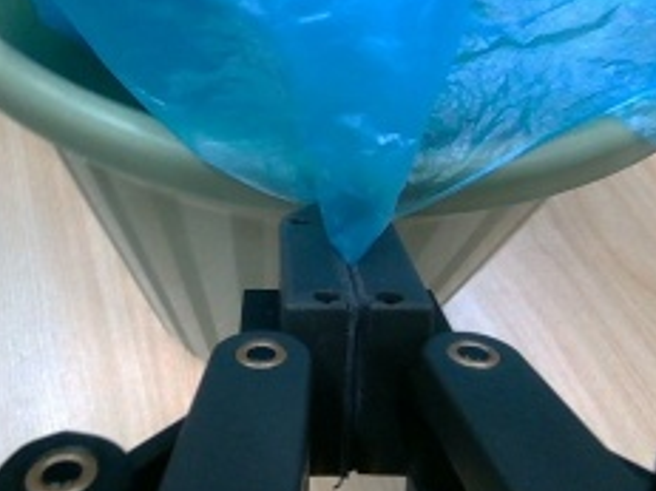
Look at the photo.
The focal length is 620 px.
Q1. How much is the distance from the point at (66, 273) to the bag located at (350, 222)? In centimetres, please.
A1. 25.0

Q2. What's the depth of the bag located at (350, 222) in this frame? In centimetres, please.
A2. 9.4

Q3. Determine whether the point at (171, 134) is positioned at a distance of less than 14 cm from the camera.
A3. yes

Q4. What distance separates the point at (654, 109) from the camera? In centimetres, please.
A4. 10.3

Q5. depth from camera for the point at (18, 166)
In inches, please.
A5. 13.1

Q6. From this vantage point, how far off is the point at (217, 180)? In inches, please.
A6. 3.8

